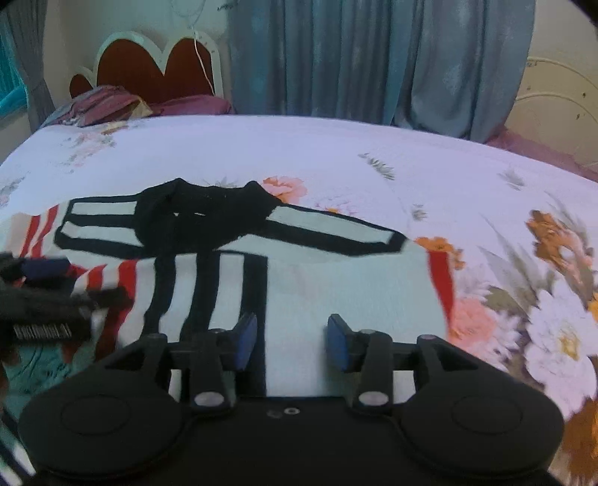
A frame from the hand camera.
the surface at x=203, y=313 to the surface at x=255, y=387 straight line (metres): 0.06
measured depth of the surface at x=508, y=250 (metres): 0.23
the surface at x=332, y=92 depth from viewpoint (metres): 1.23
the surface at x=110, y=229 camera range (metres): 0.25
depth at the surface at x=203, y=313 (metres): 0.19
